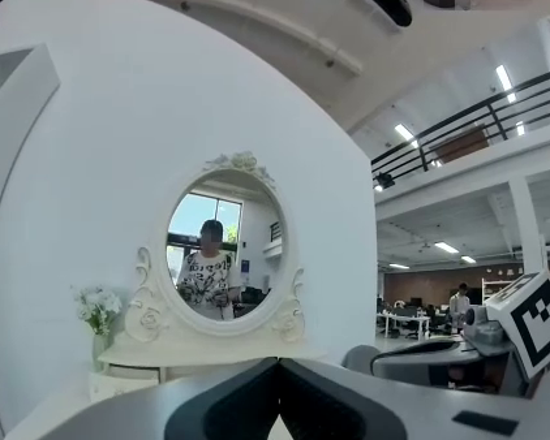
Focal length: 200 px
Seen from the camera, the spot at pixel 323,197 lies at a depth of 39.9 inches.
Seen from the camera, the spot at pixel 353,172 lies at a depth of 49.1 inches.
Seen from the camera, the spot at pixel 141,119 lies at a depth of 28.1 inches.
